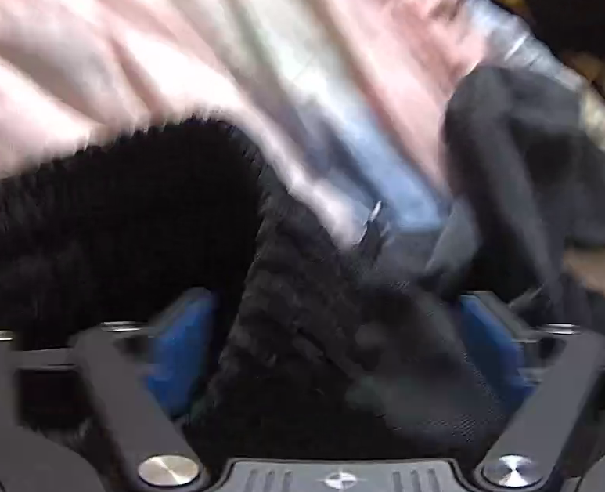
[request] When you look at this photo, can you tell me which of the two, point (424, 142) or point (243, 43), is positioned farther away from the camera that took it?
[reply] point (424, 142)
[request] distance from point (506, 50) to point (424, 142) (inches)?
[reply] Approximately 11.2 in.
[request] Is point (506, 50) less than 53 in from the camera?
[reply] yes
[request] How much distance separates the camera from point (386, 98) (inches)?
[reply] About 18.7 in from the camera.
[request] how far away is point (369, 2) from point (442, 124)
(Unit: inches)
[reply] About 6.1 in.
